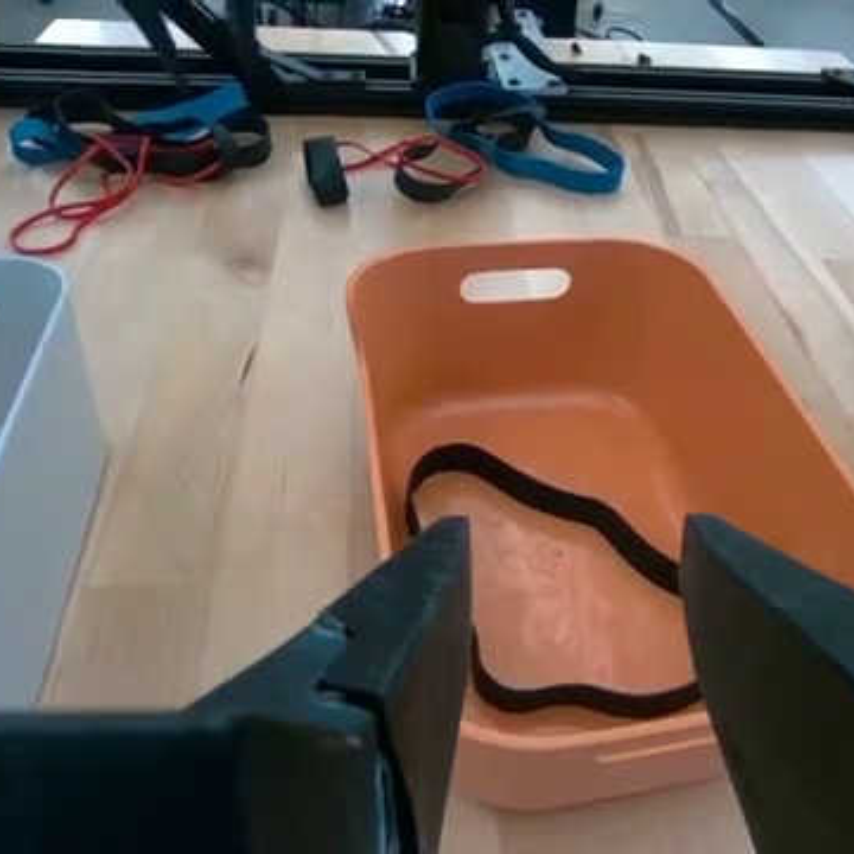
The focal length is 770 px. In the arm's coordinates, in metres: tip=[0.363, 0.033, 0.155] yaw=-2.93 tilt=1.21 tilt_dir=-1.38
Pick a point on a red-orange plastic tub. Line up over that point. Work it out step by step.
Red-orange plastic tub: pixel (606, 380)
Where the gripper would land: below the image
Gap right in the image ≈ 0.046 m
Gap up in the image ≈ 0.212 m
Image right, in the arm's axes = (cos(yaw), sin(yaw)) = (cos(-2.93), sin(-2.93)) = (-0.978, -0.210)
Image up, in the arm's axes = (-sin(yaw), cos(yaw)) = (0.210, -0.978)
Move = gap right × image right + gap up × image up = 0.046 × (-0.978, -0.210) + 0.212 × (0.210, -0.978) = (0.000, -0.217) m
New position = tip + move = (0.363, 0.033) + (0.000, -0.217) = (0.363, -0.184) m
Length of the move = √(0.000² + (-0.217)²) = 0.217 m
Lined up before moving (within 0.02 m)? 0.217 ≥ 0.02, so no
